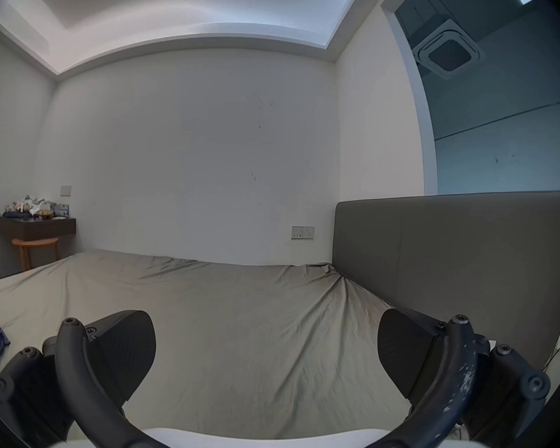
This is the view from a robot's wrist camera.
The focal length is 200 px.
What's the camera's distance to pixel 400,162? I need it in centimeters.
85.6 centimeters.

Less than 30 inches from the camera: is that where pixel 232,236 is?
No.

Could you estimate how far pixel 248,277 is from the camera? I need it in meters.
1.144 meters.

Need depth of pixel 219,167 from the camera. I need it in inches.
53.3 inches.

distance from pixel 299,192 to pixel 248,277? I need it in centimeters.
72.4 centimeters.

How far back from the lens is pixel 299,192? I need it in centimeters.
146.8 centimeters.

